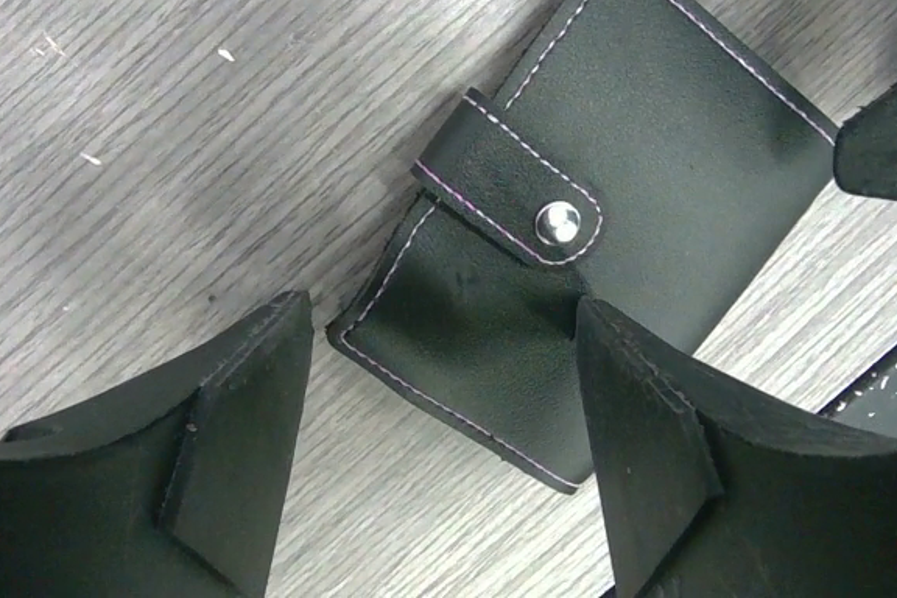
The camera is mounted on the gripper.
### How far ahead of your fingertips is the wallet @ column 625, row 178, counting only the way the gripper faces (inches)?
0.7 inches or so.

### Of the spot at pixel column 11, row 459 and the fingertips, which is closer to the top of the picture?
The fingertips are closer to the top edge than the spot at pixel column 11, row 459.

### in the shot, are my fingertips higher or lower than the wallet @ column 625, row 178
In the shot, the fingertips appear lower than the wallet @ column 625, row 178.

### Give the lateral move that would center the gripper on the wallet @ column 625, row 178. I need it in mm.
40 millimeters right to line up with the wallet @ column 625, row 178.

